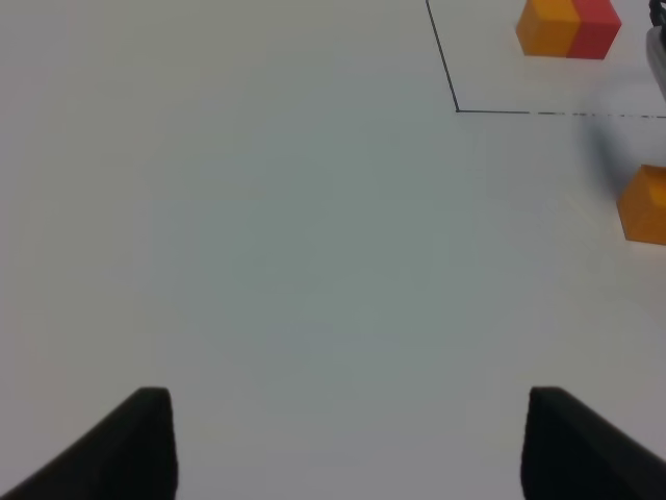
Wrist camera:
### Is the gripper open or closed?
Open

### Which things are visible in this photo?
Orange and red blocks, thin black lines on a pale surface, two dark gripper fingers and part of a grey object at the right edge are visible.

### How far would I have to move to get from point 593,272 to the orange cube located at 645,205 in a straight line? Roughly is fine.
About 65mm.

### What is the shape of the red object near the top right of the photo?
Cube-like block

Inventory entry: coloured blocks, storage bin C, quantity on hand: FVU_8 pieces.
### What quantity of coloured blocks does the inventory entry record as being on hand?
The inventory entry records FVU_8 pieces on hand.

